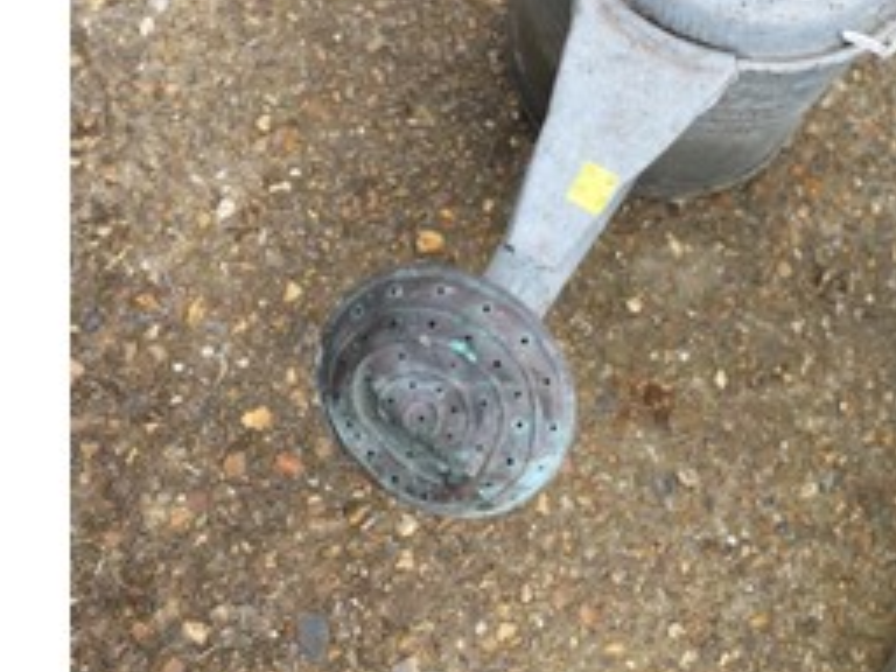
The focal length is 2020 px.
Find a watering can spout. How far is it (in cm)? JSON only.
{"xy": [600, 138], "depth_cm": 104.7}
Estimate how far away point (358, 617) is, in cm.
120.0
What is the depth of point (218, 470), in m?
1.210
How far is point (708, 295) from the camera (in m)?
1.358
